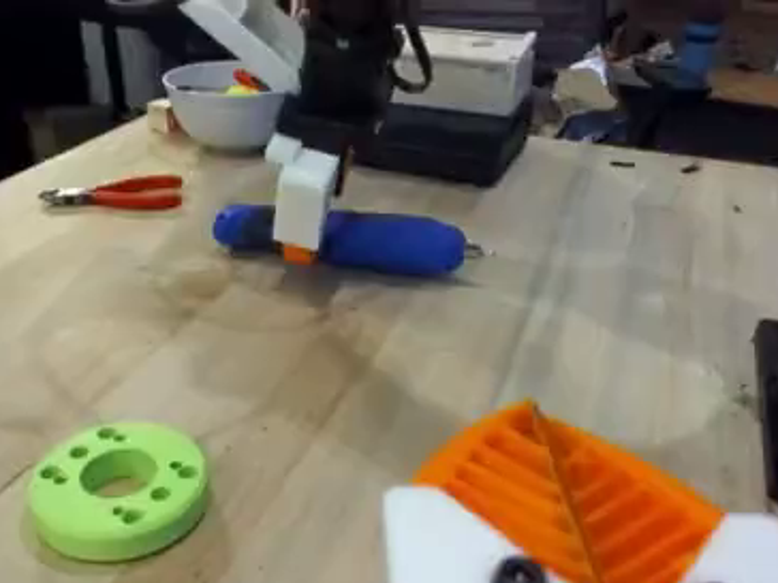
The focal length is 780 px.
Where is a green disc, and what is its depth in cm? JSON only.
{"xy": [118, 483], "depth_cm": 41.2}
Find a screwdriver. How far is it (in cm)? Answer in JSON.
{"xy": [392, 244], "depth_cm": 59.9}
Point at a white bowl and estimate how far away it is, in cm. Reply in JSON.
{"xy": [227, 120], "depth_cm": 81.6}
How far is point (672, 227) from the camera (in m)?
0.72
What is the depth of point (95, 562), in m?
0.37
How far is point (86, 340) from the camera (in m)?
0.54
